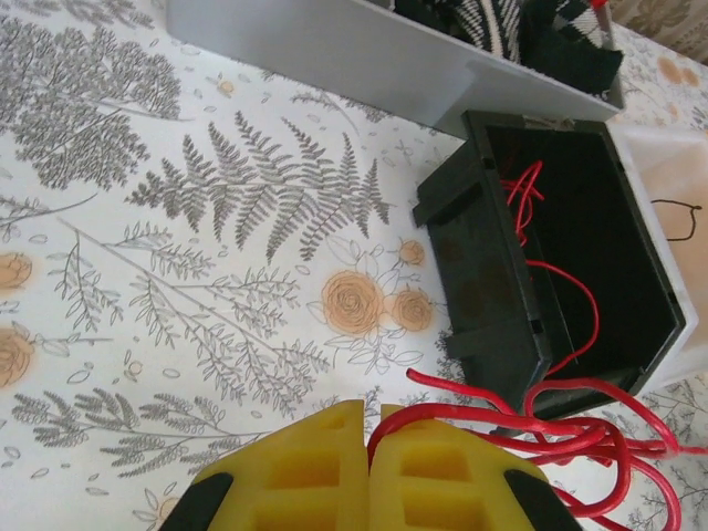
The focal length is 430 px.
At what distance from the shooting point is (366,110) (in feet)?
1.032

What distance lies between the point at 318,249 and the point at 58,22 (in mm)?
198

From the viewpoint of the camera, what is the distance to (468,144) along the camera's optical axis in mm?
249

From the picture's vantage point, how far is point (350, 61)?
0.275 m

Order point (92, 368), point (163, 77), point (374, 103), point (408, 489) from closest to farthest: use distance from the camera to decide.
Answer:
1. point (408, 489)
2. point (92, 368)
3. point (163, 77)
4. point (374, 103)

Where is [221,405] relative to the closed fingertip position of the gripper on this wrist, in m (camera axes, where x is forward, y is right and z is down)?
(0.123, -0.071, 0.036)

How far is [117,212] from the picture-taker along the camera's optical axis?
227 millimetres

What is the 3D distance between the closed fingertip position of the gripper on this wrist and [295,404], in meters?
0.147

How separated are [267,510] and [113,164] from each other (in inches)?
9.04

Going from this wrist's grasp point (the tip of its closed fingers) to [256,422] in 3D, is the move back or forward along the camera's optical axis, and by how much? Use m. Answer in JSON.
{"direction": "forward", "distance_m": 0.127}

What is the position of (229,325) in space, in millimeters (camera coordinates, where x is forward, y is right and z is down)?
(231, -69, 32)

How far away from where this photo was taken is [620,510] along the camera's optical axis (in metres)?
0.290

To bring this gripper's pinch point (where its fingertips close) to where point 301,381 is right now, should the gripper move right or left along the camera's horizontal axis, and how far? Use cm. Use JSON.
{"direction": "left", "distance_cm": 3.3}

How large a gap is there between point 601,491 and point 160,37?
415mm

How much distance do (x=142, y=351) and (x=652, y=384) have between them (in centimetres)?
31.3

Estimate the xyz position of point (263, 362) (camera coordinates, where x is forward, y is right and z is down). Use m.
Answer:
(0.232, -0.051, 0.052)

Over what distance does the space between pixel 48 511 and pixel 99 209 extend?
0.459 ft

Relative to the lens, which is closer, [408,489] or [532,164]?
[408,489]

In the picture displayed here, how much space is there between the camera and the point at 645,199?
0.277 meters

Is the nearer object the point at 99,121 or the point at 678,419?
the point at 99,121

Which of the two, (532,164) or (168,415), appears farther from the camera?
(532,164)

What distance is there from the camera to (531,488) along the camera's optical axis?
0.059 meters

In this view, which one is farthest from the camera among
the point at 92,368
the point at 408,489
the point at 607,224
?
the point at 607,224

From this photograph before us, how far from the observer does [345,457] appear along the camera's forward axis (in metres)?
0.069

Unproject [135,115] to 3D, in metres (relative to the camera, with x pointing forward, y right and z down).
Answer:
(0.247, -0.128, -0.087)

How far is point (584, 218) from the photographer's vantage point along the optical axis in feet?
0.980

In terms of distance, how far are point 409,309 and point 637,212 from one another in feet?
0.515
